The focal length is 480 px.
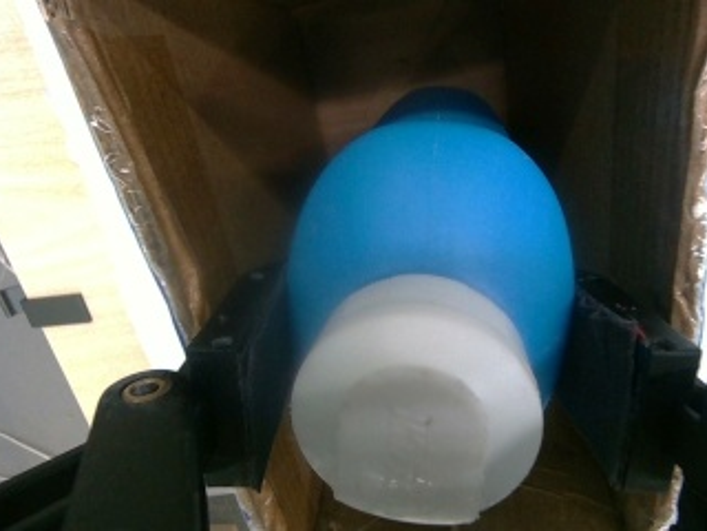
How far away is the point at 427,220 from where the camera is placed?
7.4 cm

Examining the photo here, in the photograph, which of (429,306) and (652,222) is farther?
(652,222)

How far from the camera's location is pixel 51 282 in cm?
31.6

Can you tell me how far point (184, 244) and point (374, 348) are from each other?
0.05 meters

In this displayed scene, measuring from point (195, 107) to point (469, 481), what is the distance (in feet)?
0.31

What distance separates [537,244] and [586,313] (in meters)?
0.01

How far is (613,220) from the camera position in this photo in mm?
87

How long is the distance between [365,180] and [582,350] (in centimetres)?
4.8

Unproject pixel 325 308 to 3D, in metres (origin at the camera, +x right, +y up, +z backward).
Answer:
(-0.005, -0.007, -0.082)

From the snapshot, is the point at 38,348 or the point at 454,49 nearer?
the point at 454,49

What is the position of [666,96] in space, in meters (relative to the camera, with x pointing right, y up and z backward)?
(0.053, 0.029, -0.079)

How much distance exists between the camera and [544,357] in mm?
82

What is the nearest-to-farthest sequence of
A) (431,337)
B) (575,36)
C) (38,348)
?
(431,337) < (575,36) < (38,348)

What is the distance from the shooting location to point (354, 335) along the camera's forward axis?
62 millimetres

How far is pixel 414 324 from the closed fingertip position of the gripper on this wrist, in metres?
0.05

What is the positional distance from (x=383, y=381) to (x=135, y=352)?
302mm

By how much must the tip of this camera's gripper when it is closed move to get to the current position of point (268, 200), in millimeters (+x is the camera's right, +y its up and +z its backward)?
(-39, 27, -31)

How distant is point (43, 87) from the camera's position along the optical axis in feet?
0.87

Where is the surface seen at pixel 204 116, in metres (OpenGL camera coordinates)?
(-0.035, 0.035, -0.115)

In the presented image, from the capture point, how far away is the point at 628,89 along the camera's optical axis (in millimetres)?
93

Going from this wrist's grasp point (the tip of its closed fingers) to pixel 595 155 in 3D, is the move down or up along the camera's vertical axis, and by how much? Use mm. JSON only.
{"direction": "up", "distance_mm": 34}

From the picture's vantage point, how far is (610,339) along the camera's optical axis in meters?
0.07

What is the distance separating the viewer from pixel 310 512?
0.13 meters

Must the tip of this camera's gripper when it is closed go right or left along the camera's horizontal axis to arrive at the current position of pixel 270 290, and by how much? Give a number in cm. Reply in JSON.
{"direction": "left", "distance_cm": 2.9}

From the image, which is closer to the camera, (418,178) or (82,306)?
(418,178)

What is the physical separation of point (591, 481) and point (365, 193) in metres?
0.11

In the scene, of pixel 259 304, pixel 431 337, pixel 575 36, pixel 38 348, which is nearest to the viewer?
pixel 431 337
